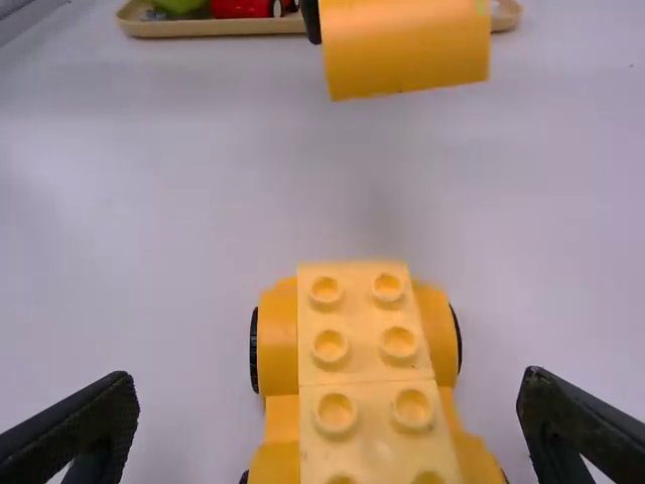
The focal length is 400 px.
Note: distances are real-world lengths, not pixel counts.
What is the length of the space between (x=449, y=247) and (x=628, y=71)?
257 millimetres

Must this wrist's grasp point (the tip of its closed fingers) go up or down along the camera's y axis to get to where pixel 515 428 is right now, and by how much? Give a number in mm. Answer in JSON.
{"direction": "down", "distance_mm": 20}

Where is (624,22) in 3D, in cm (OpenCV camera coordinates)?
(29.0, -21.6, 37.9)

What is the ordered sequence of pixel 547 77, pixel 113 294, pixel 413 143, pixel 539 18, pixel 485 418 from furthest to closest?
1. pixel 539 18
2. pixel 547 77
3. pixel 413 143
4. pixel 113 294
5. pixel 485 418

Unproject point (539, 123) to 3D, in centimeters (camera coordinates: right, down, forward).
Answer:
(13.5, -7.7, 24.6)

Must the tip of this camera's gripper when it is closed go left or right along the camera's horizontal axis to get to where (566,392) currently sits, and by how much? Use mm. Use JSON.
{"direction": "right", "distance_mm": 47}

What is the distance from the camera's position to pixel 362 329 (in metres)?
0.097

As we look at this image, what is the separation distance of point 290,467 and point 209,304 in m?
0.084

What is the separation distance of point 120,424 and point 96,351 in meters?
0.062

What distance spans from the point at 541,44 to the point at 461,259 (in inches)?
11.05

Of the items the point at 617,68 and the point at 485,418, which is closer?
the point at 485,418

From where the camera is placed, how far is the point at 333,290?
10.6 centimetres

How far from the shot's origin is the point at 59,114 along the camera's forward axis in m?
0.261

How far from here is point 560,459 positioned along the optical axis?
81 mm

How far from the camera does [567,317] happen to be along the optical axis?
0.147 metres

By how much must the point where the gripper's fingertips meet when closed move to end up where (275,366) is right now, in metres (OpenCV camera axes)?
(-0.013, -0.003, 0.009)

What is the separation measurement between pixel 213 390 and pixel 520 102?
261mm

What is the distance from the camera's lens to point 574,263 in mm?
165

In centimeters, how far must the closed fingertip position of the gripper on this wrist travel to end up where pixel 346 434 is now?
1.7

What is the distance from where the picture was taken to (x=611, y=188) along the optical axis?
0.655 feet

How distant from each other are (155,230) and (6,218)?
0.076 meters

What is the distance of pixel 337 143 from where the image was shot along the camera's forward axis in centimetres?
23.1

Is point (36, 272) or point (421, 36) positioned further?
point (36, 272)

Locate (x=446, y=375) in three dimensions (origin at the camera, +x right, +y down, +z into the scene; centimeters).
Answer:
(3.4, 3.5, 10.8)

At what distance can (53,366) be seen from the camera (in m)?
0.135

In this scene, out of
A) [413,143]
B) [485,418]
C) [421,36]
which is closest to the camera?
[421,36]

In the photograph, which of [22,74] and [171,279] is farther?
[22,74]
